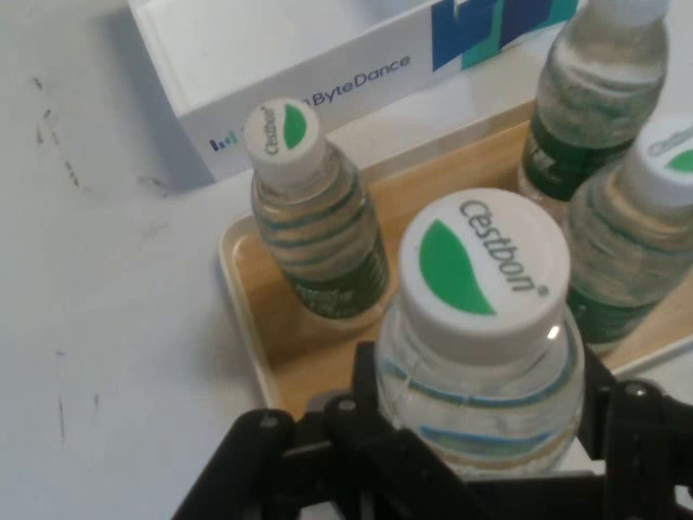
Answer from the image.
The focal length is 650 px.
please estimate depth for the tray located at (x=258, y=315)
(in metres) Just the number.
0.435
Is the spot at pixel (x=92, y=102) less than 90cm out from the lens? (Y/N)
Y
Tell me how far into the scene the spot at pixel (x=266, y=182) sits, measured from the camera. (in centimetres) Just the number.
26.9
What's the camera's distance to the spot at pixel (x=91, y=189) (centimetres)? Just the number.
49.6
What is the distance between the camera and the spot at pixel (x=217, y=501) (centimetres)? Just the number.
10.4
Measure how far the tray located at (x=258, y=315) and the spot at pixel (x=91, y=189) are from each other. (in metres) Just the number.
0.172
